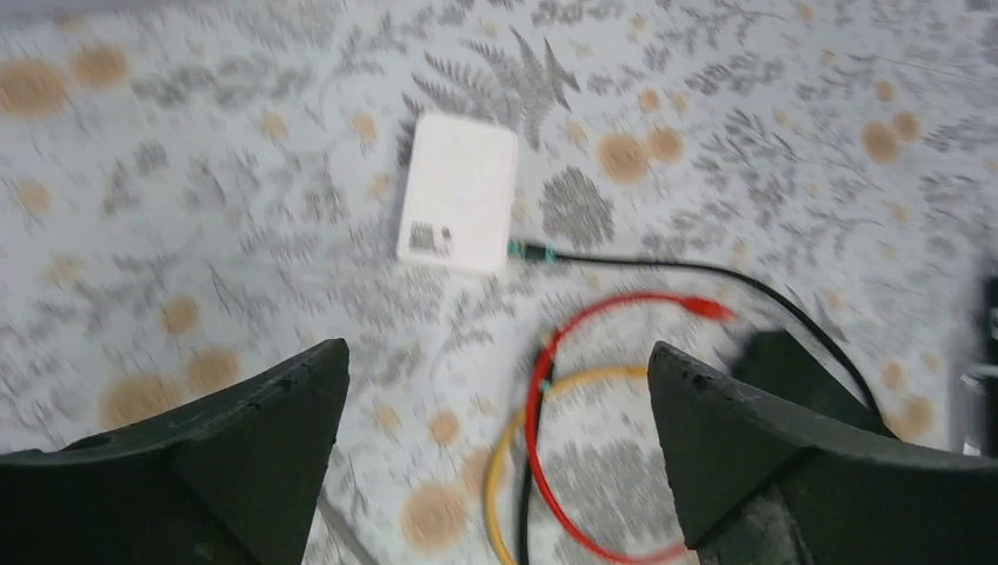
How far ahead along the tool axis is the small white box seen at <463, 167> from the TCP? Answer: 19.4 cm
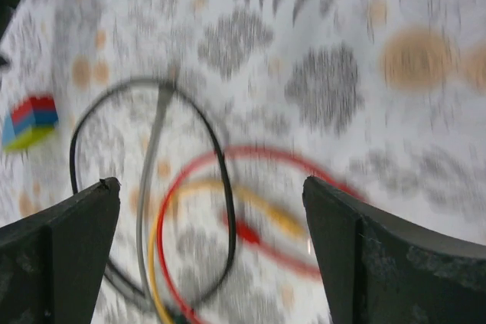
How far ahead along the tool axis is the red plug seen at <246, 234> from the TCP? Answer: 4.4 cm
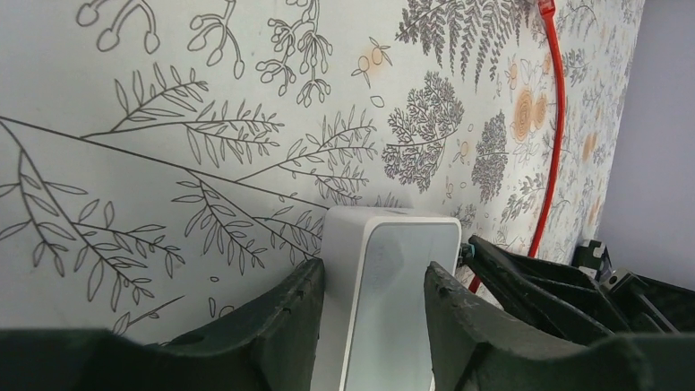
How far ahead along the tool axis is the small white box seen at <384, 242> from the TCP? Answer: 0.6 cm
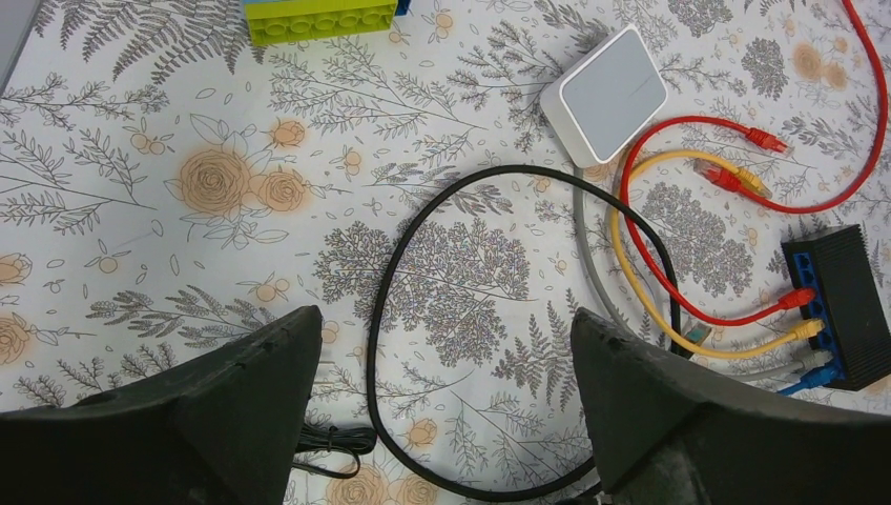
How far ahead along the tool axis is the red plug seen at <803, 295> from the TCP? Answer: 15.1 cm
